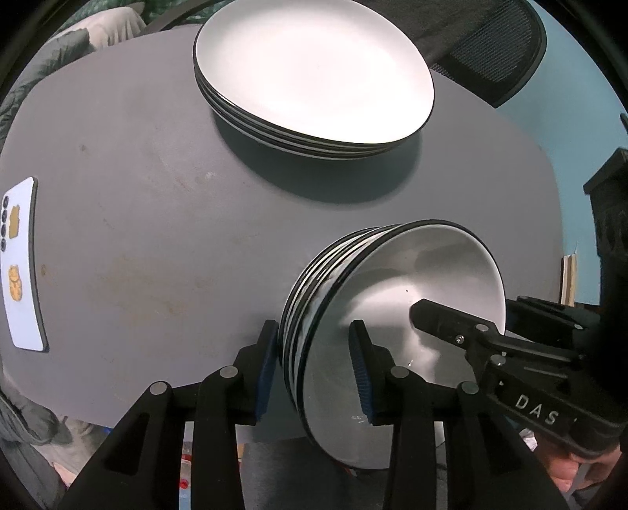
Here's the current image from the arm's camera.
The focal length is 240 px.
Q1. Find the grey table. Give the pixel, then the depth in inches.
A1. [157, 235], 5.1 inches

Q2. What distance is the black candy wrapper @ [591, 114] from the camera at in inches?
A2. No black candy wrapper in view, so I can't say.

